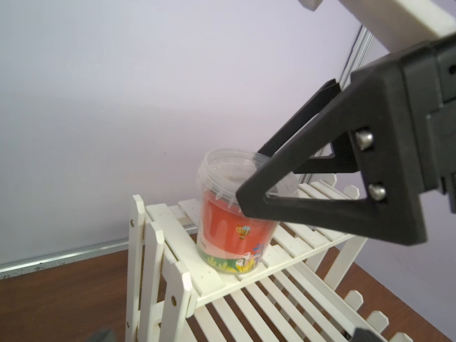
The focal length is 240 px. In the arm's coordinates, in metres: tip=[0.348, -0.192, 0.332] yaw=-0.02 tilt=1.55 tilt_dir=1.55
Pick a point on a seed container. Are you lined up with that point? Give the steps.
Seed container: at (233, 222)
Where the gripper would land, going straight down: below the picture
Gap right in the picture ≈ 0.003 m
Gap up in the picture ≈ 0.065 m
Picture right, in the arm's axes = (cos(yaw), sin(yaw)) = (cos(-0.02), sin(-0.02)) = (1.000, -0.020)
Picture up, in the arm's axes = (-sin(yaw), cos(yaw)) = (0.020, 1.000)
Move = gap right * picture right + gap up * picture up = 0.003 * (1.000, -0.020) + 0.065 * (0.020, 1.000) = (0.004, 0.065) m
Goal = tip + move = (0.348, -0.192) + (0.004, 0.065) = (0.352, -0.127) m
Distance to move = sqrt(0.004^2 + 0.065^2) = 0.065 m
Lined up (within 0.02 m)? 0.065 >= 0.02, so no
